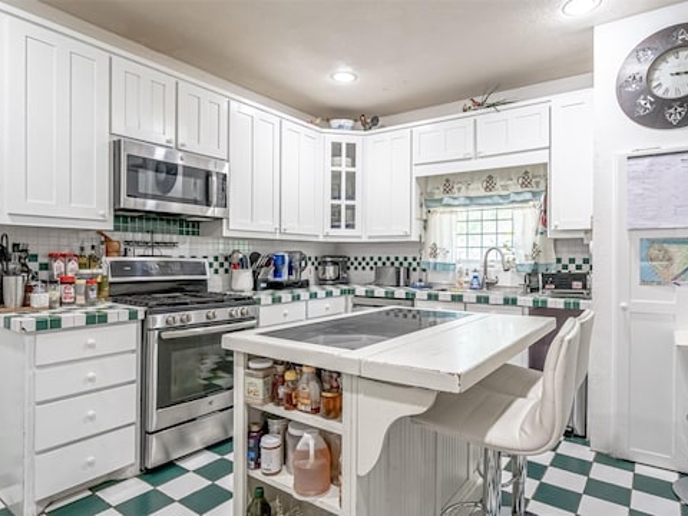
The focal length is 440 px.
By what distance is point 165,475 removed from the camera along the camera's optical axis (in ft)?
7.74

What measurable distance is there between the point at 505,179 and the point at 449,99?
0.90 metres

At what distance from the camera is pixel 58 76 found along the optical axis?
2365 mm

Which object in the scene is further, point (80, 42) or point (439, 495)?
point (80, 42)

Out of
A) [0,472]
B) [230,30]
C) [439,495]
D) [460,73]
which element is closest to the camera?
[439,495]

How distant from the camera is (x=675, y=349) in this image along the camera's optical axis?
7.43ft

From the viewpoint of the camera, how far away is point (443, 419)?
1.33 meters

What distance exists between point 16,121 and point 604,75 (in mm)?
3157

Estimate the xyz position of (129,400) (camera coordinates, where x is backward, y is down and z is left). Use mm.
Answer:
(-2319, 730, 1090)

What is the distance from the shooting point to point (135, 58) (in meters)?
2.66

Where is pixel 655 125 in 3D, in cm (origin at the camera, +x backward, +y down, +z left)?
(-232, -73, -173)

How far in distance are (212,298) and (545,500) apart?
210 cm

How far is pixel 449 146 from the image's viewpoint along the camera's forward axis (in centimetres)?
355

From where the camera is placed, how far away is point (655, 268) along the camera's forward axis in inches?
91.0

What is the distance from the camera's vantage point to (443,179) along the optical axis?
3.89 metres

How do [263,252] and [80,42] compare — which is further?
[263,252]

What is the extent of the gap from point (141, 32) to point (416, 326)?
2.59 metres

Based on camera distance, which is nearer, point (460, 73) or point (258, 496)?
point (258, 496)

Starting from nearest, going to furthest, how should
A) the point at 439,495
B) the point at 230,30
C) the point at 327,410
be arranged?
the point at 327,410 → the point at 439,495 → the point at 230,30

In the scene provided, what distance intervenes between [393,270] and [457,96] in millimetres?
1631

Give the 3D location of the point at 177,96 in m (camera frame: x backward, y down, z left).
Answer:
(-2.87, -1.03, 1.06)

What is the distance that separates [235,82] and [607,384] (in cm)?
345

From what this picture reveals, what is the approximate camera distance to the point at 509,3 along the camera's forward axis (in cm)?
236
